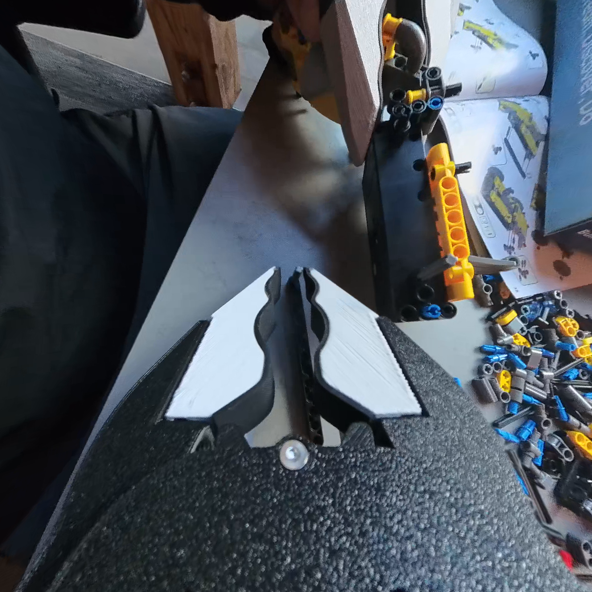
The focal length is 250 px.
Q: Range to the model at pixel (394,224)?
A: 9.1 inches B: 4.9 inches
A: B: 4.9 inches
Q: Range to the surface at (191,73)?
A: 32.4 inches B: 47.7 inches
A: A: 32.4 inches
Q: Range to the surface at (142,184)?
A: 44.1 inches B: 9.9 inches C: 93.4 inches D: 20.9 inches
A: B: 9.9 inches
